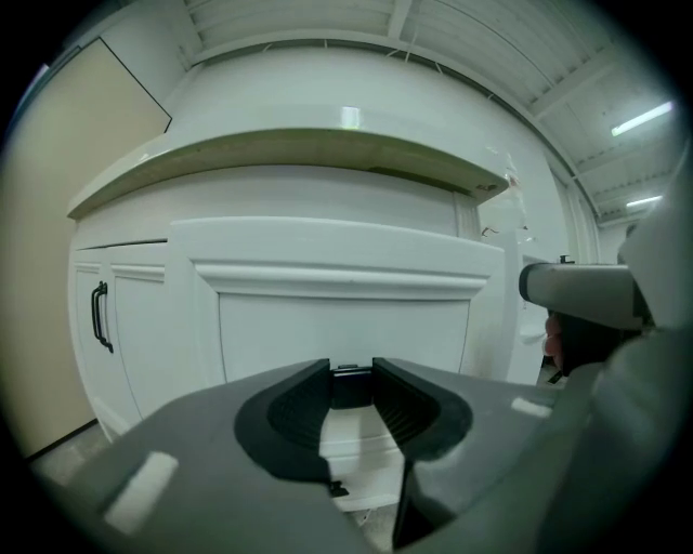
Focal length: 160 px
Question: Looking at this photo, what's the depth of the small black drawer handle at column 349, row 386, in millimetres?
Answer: approx. 103 mm

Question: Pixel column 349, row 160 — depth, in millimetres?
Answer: approx. 161 mm

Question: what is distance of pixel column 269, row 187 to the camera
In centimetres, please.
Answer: approx. 16.1 cm

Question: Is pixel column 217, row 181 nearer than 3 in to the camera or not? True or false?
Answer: false

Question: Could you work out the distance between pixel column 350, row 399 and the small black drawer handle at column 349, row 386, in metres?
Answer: approx. 0.012 m

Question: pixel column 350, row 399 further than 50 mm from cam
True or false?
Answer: true

